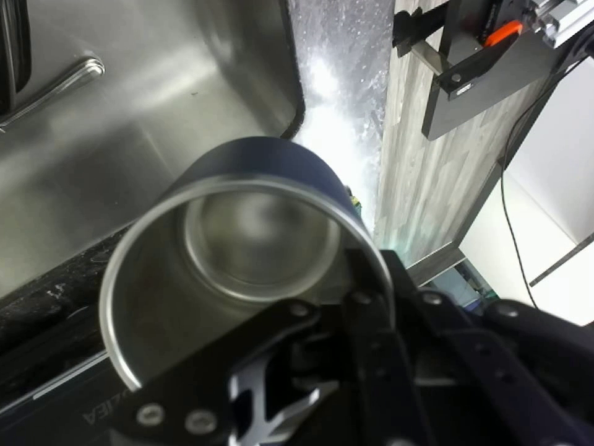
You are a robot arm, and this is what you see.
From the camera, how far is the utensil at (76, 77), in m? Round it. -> Roughly 0.40 m from the viewpoint.
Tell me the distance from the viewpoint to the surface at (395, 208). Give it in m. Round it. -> 3.33 m.
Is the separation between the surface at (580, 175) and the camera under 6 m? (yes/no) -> Yes.
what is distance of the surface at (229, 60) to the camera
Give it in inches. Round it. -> Close to 17 in.
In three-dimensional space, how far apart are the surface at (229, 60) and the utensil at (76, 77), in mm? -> Best guess: 137 mm.
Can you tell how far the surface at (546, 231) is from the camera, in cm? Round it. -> Around 369 cm.
